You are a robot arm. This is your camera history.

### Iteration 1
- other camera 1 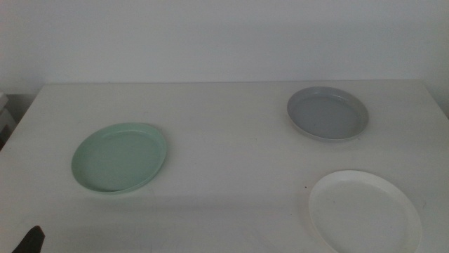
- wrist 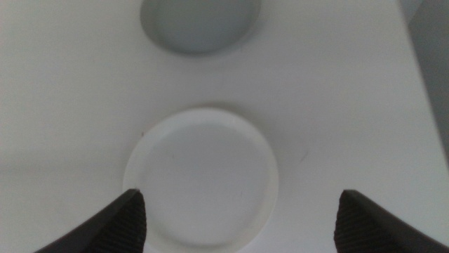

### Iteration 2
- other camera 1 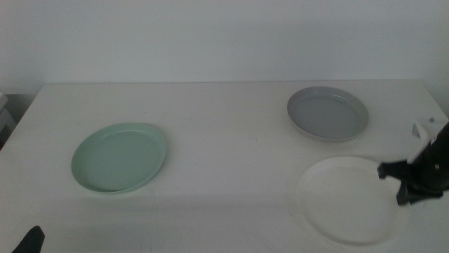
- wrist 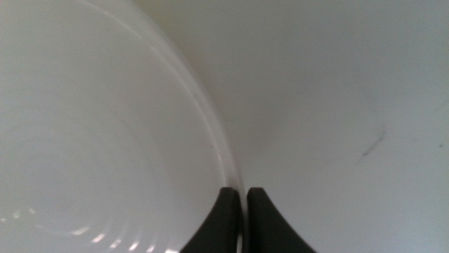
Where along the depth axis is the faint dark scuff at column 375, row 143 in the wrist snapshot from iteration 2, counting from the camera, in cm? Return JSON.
{"answer_cm": 16.3}
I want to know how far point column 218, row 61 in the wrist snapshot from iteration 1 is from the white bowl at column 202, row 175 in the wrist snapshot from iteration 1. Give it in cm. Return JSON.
{"answer_cm": 16.5}
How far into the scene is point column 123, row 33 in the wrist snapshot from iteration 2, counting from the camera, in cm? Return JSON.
{"answer_cm": 13.6}
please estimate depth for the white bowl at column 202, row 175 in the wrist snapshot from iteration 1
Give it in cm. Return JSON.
{"answer_cm": 39.6}
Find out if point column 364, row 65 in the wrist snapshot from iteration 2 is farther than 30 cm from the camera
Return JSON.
{"answer": false}
